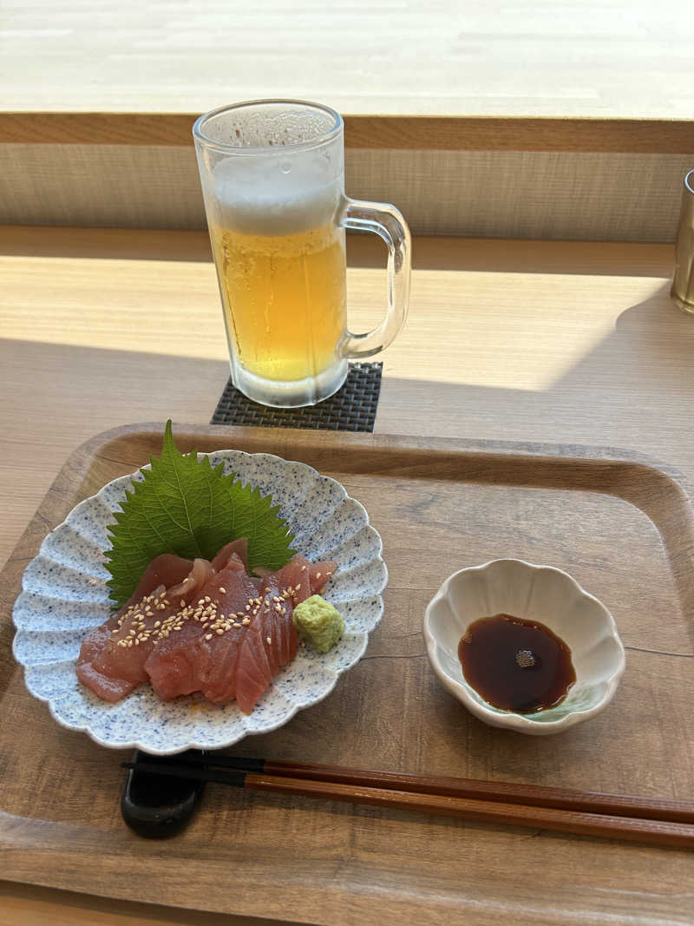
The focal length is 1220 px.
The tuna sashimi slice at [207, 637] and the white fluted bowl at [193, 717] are 34 mm apart.
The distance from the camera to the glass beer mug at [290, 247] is 621 mm.
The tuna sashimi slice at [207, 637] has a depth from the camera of 512 mm.
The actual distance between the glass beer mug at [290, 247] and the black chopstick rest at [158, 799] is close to 284 mm.
